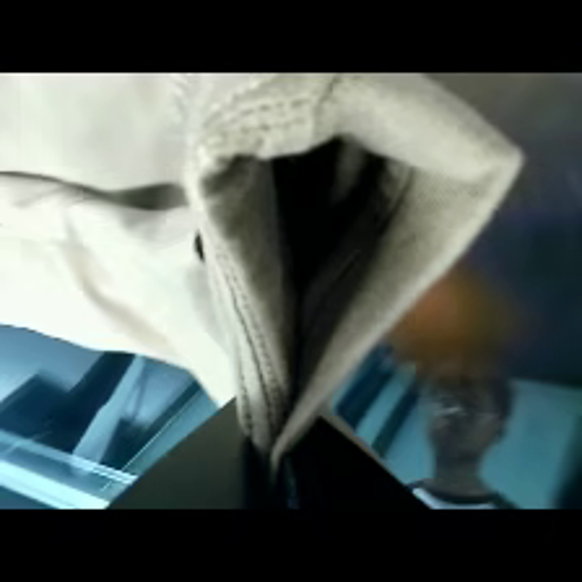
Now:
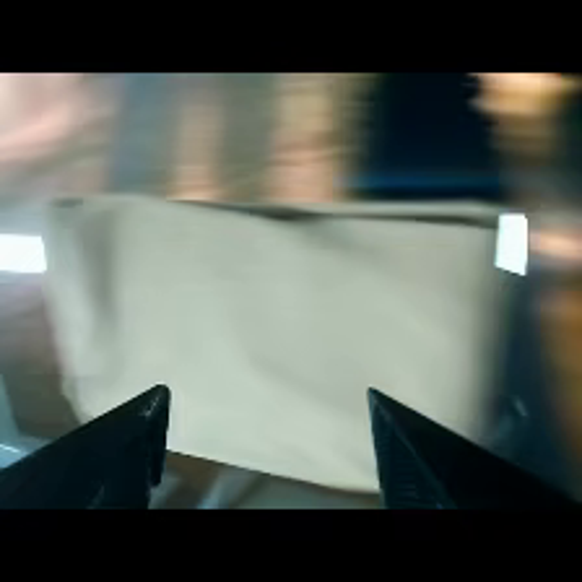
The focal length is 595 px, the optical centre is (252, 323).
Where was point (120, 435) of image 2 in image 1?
on the gripper
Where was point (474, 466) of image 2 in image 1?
on the gripper
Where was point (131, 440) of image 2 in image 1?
on the gripper
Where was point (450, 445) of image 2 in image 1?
on the gripper
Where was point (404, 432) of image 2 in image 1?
on the gripper
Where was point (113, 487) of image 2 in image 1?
on the gripper
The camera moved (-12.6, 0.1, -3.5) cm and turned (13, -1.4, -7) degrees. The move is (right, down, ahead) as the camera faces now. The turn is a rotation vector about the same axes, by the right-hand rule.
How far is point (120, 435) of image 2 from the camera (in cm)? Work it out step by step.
Match in image 1: it moves with the camera, so can't triangulate
Estimated depth: about 12.9 cm
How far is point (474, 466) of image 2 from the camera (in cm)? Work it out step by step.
Match in image 1: it moves with the camera, so can't triangulate
Estimated depth: about 11.5 cm
